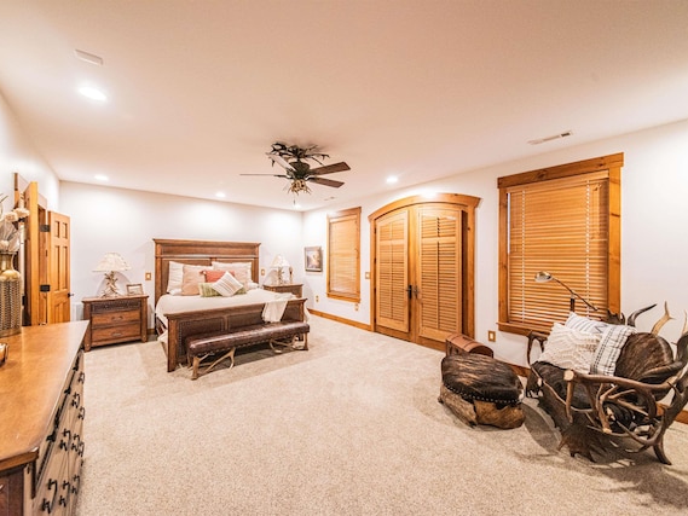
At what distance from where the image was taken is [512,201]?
3.67 meters

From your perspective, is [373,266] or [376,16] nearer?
[376,16]

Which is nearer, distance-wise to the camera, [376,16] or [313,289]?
[376,16]

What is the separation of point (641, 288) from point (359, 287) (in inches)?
151

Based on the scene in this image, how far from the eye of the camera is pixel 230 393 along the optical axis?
2865mm

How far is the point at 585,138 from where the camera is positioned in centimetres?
301

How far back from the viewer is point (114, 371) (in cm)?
327

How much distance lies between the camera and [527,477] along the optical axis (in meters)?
1.92

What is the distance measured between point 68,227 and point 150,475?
3590 millimetres

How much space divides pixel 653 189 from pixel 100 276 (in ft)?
23.6

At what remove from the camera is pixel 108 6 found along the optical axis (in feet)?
4.29

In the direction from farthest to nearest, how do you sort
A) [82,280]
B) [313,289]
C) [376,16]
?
[313,289]
[82,280]
[376,16]

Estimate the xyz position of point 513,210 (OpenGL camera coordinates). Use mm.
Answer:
(2089, 588, -3655)

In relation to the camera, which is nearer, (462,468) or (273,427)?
(462,468)

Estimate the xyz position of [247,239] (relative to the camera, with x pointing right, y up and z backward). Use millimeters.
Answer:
(-2199, 407, -6234)

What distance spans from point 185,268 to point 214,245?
0.81 metres

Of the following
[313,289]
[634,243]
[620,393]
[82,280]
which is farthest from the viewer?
[313,289]

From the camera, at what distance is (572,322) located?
2.84m

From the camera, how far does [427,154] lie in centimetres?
339

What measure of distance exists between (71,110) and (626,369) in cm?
480

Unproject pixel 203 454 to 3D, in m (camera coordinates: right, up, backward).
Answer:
(-1.02, -1.42, -1.98)

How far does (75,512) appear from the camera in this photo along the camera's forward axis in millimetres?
1484

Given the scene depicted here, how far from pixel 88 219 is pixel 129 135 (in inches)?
108
